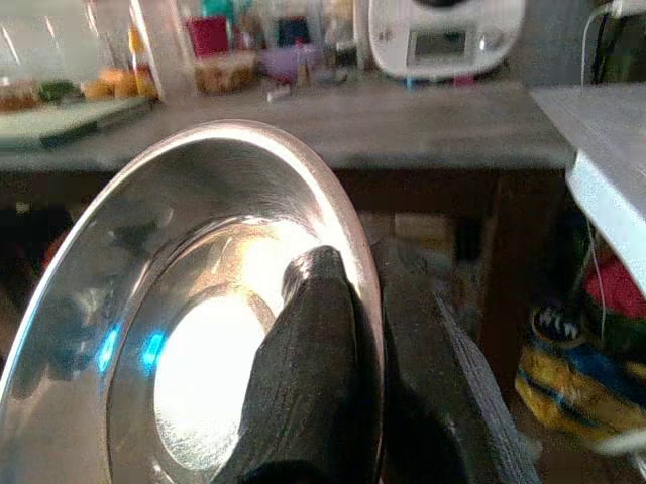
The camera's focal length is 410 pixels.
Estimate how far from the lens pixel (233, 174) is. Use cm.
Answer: 13.3 cm.
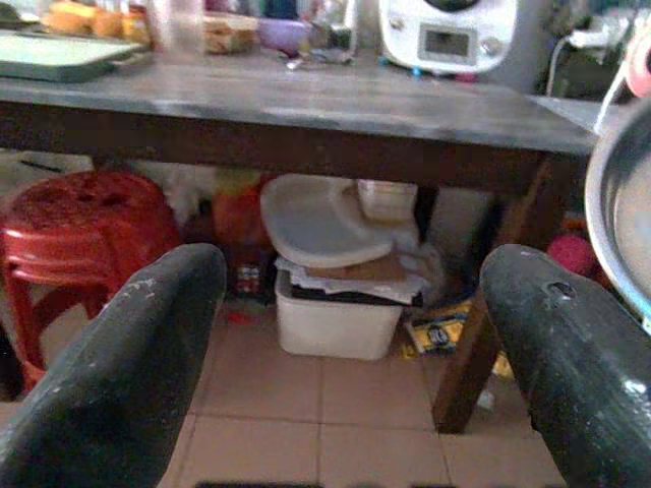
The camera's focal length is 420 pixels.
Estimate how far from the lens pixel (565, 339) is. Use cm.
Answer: 6.7 cm.
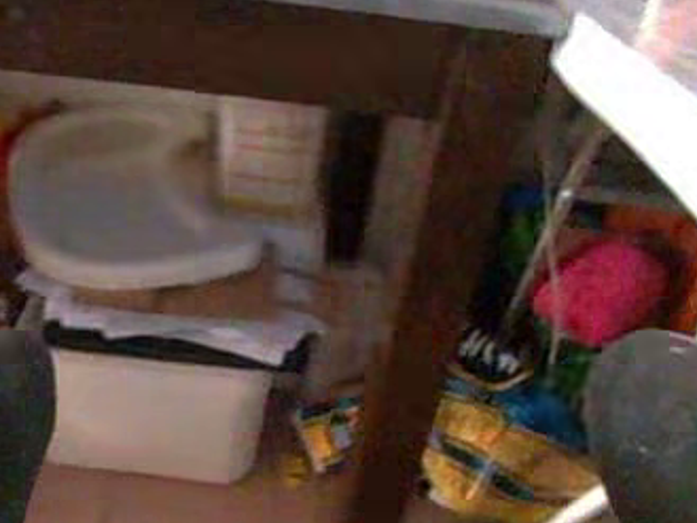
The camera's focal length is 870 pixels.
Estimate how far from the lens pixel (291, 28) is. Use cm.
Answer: 60.0 cm.
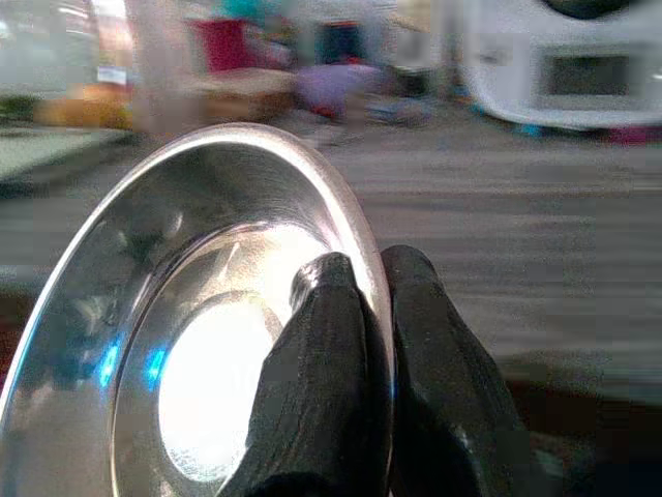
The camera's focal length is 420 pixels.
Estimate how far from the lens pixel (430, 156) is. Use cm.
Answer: 41.9 cm.
